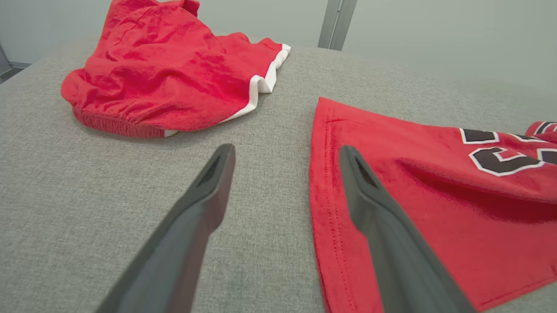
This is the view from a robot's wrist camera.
(1) Distance from the shorts @ (167, 78) to the hem @ (332, 211) (m)? Answer in JSON.
Solution: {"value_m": 0.176}
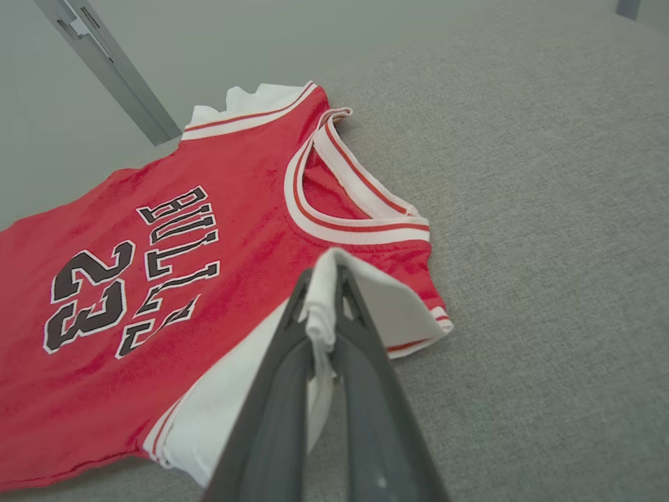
(2) Distance from pixel (472, 91) to pixel (255, 213) (m)? Answer in JSON.
Solution: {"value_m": 0.207}
